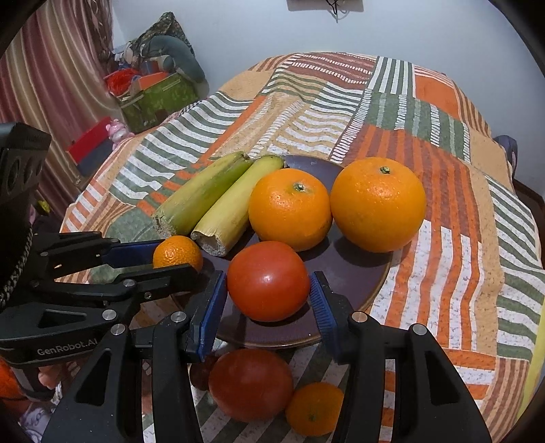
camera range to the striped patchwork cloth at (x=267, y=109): 31 cm
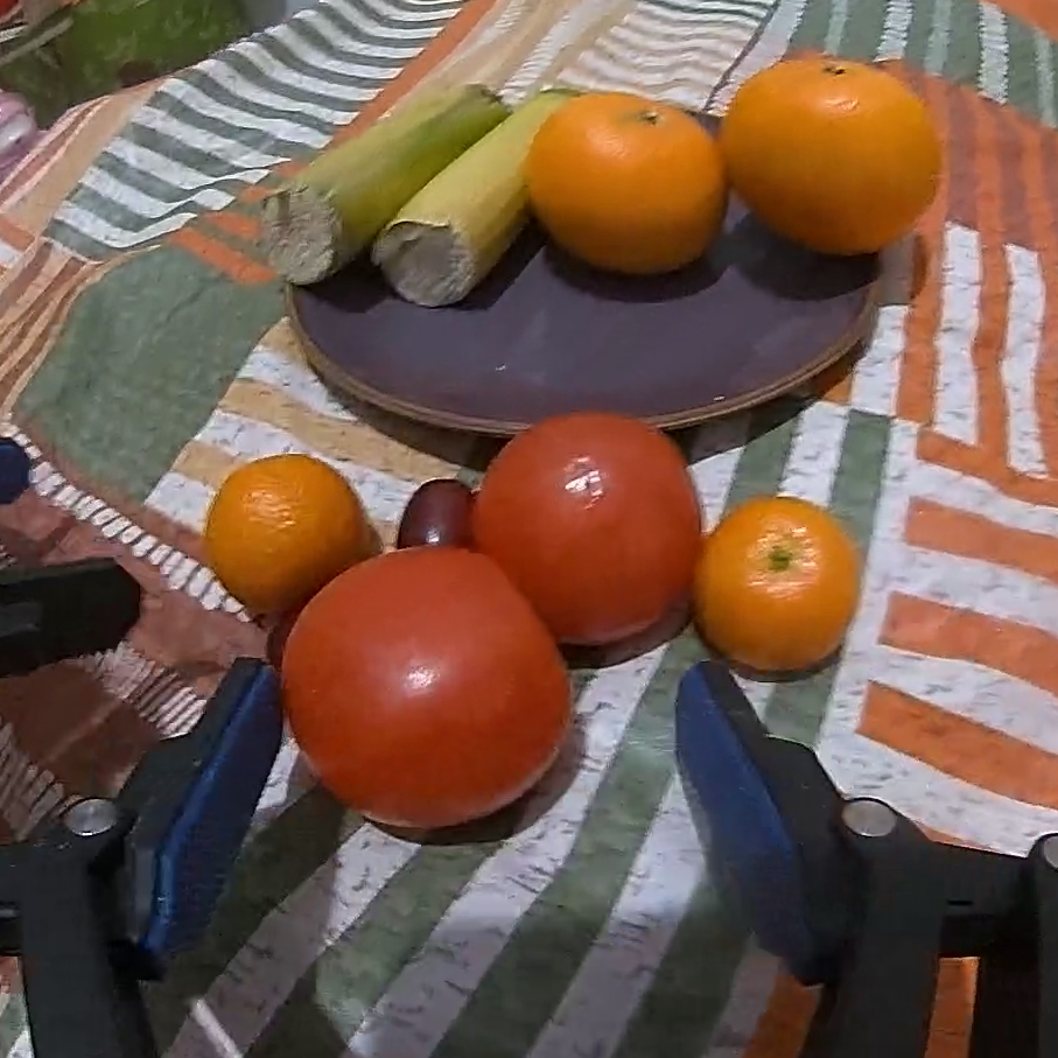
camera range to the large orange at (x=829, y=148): 16 cm
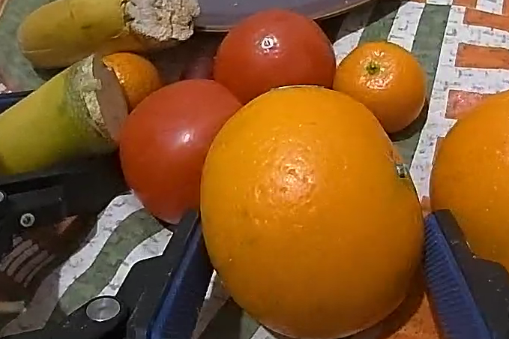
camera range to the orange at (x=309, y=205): 9 cm
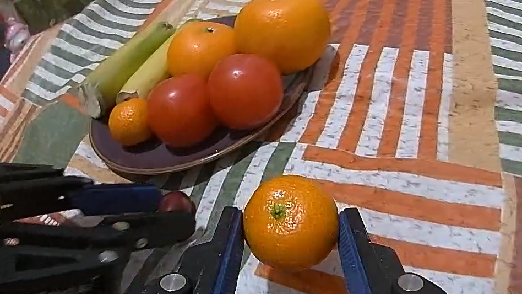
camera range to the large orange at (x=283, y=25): 21 cm
